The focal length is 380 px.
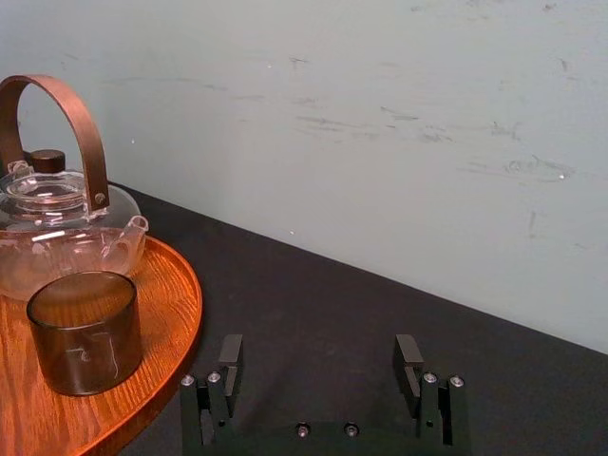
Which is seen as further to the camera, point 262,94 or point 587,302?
point 262,94

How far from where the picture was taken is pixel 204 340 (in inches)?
12.37

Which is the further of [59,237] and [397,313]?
[397,313]

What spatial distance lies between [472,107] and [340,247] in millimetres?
211

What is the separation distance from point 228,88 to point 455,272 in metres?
0.346

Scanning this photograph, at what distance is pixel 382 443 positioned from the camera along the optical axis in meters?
0.123

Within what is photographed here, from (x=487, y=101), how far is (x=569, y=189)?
4.23 inches

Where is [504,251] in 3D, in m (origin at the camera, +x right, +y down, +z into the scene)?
(0.199, 0.018, 0.374)

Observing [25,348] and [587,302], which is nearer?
[25,348]

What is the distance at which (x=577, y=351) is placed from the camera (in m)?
0.350

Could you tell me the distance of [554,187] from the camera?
336 mm

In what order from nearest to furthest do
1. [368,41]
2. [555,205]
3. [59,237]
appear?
[59,237]
[555,205]
[368,41]

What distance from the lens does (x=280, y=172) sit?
468mm

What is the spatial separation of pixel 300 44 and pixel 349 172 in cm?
14.8

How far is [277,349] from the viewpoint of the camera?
1.030 feet

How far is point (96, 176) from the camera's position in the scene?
12.00 inches

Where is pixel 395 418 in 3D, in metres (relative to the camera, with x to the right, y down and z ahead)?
(0.063, 0.131, 0.264)

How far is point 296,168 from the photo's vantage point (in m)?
0.455

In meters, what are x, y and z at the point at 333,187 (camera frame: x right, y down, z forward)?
(0.032, -0.054, 0.440)

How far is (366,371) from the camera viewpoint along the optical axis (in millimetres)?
301

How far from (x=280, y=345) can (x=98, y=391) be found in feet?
0.451

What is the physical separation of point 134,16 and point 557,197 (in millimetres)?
549

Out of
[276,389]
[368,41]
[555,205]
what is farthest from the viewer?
[368,41]
